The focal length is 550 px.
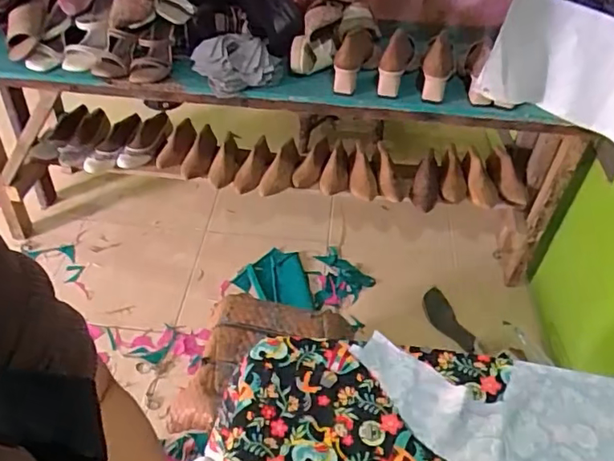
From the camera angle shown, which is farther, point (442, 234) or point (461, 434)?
point (442, 234)

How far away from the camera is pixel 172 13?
52.54 inches

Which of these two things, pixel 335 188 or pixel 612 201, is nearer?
pixel 612 201

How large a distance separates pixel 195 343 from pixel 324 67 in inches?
31.11

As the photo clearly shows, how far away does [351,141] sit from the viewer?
204.0 cm

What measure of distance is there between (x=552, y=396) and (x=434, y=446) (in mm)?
157

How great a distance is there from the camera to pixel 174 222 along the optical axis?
5.720 ft

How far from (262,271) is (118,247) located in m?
0.455

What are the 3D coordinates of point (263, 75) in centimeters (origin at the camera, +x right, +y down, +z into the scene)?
(-9.8, -34.9, 123.7)

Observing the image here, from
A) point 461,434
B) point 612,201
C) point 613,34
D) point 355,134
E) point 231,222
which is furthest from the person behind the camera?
point 355,134

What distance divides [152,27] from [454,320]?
3.626 ft

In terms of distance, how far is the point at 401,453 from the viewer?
0.576m

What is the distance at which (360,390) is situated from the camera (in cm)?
62.2

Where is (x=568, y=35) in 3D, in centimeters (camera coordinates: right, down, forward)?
(54.3, -40.4, 114.2)

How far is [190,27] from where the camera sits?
132.5cm

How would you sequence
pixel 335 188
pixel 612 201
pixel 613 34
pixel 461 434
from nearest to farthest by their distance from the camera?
pixel 461 434 < pixel 613 34 < pixel 612 201 < pixel 335 188

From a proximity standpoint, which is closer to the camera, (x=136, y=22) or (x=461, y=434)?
(x=461, y=434)

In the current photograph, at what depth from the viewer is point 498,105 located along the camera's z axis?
1.203 m

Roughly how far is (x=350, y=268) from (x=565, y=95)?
2.434 ft

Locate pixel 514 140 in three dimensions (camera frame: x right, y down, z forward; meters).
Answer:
(0.623, -0.272, 1.654)

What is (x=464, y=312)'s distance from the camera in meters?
1.592

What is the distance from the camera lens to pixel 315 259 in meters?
1.659

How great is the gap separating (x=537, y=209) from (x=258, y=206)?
2.809 ft
